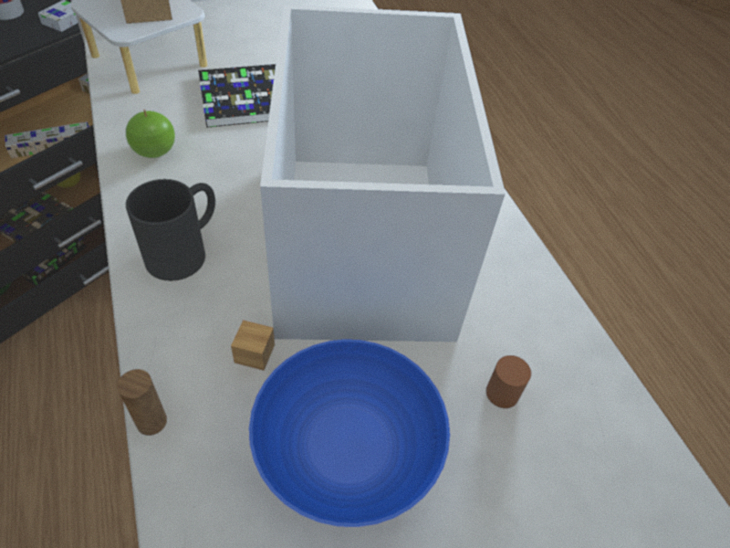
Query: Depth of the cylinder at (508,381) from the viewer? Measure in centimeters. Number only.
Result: 58.5
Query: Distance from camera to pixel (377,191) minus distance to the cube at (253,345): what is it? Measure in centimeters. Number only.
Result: -11.6
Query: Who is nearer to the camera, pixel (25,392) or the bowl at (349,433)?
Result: bowl at (349,433)
